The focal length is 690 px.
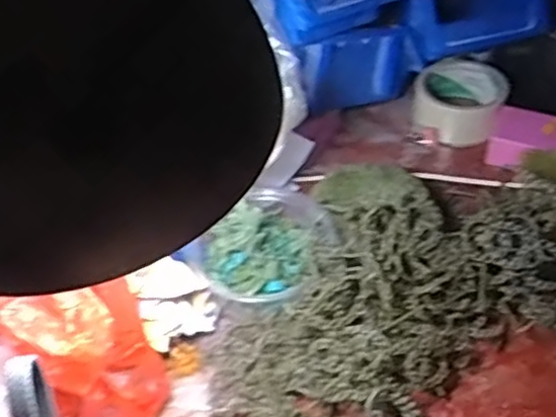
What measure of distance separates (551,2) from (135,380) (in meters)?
0.621

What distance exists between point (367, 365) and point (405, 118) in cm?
37.1

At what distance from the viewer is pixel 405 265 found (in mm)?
517

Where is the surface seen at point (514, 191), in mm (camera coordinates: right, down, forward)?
(208, -15, 610)

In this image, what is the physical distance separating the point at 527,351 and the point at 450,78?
0.357m

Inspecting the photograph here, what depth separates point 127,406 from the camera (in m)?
0.481

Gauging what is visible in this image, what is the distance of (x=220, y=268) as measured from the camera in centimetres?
54.7

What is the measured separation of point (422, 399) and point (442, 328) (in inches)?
2.22

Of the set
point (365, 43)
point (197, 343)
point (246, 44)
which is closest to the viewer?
point (246, 44)

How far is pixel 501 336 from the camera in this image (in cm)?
54.2

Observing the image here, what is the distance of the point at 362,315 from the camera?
1.677ft

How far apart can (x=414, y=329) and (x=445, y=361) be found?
3.2 centimetres

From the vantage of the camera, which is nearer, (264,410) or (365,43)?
(264,410)

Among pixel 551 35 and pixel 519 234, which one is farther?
pixel 551 35

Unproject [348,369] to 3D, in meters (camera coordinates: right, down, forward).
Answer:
(0.049, 0.111, 0.478)

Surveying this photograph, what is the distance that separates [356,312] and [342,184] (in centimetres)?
14.5

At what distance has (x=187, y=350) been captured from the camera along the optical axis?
53.5 cm

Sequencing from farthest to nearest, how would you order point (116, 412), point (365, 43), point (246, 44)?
point (365, 43) > point (116, 412) > point (246, 44)

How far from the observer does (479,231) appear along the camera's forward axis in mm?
543

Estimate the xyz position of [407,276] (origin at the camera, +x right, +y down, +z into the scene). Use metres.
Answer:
(0.096, 0.051, 0.515)

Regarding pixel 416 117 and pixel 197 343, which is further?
pixel 416 117

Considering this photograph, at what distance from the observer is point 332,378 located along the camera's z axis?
0.485 metres

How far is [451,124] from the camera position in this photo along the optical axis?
28.70 inches
